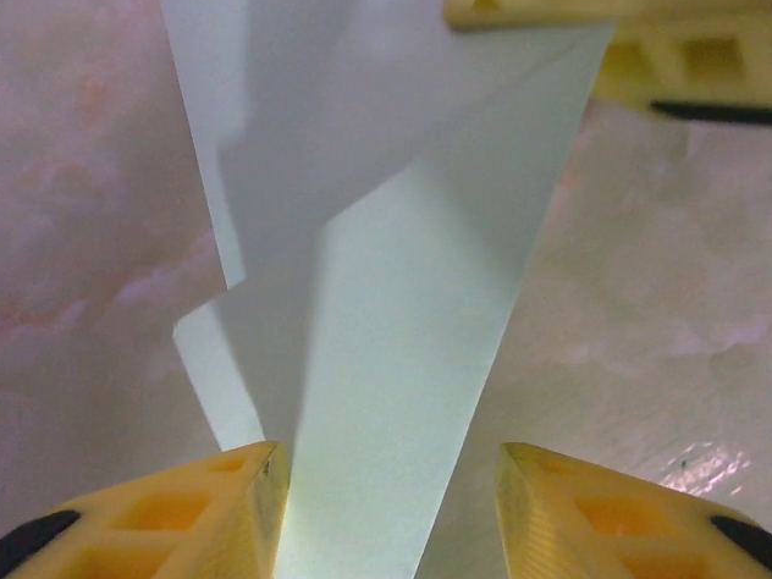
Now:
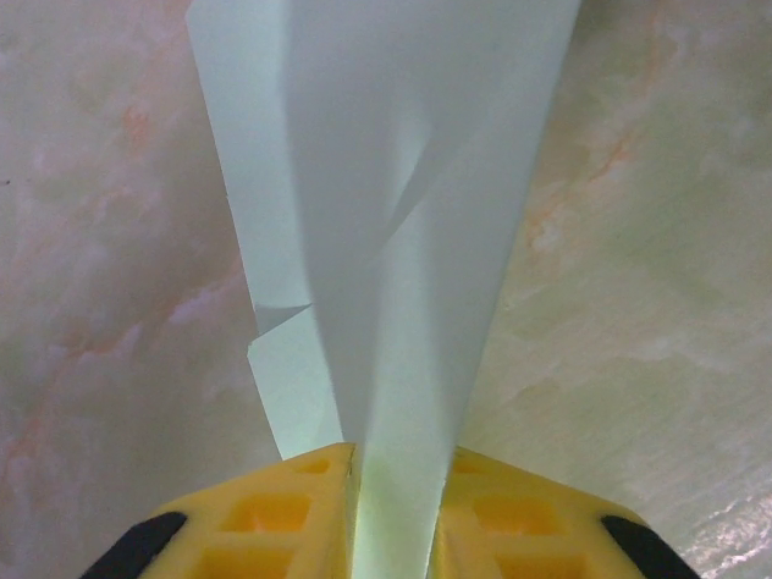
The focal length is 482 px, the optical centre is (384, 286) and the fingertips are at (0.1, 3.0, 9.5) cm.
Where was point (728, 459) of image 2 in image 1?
[628, 452]
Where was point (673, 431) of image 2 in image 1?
[586, 427]
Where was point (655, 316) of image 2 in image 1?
[580, 326]
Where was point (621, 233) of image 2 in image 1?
[557, 250]
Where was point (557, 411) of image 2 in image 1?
[491, 406]
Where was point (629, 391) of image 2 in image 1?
[553, 391]
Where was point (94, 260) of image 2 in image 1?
[36, 230]
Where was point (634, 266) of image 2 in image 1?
[567, 280]
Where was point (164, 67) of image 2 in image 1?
[127, 39]
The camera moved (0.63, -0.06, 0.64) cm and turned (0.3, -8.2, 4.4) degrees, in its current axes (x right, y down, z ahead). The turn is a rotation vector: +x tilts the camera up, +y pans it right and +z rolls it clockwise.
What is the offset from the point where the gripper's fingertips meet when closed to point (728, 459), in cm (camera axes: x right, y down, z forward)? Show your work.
Match in image 1: (628, 452)
Lens distortion: small
Without the rotation = (628, 452) rotated by (-0.3, 8.2, -4.4) degrees = (736, 446)
Parallax in y = 446 − 459 = -13 px
Pixels from centre = 446 − 286 = 160 px
Depth = (focal length × move down − pixels from centre × move ahead) / parallax = (482 × (-0.06) − 160 × 0.64) / (-13) = (-28.92 − 102.4) / (-13) = -131.32 / (-13) = 10.1 cm
Right of the camera = (x − centre x) × depth / focal length = (728 − 384) × 10.1 / 482 = 7.2 cm
Down from the camera = (y − centre y) × depth / focal length = (459 − 286) × 10.1 / 482 = 3.6 cm
Offset = (right, down, depth) − fingertips = (7.2, 3.6, 10.1) − (0.1, 3.0, 9.5) = (7.1, 0.6, 0.6) cm
Between the fingers? no
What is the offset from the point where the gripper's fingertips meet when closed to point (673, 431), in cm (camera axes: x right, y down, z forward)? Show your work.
Match in image 1: (586, 427)
Lens distortion: small, but there's too little parallax to triangulate reliably
Estimated depth ≈ 9.8 cm
Right of the camera = (x − centre x) × depth / focal length = (673 − 384) × 9.8 / 482 = 5.9 cm
Down from the camera = (y − centre y) × depth / focal length = (431 − 286) × 9.8 / 482 = 2.9 cm
Offset = (right, down, depth) − fingertips = (5.9, 2.9, 9.8) − (0.1, 3.0, 9.5) = (5.8, -0.1, 0.3) cm
Between the fingers? no
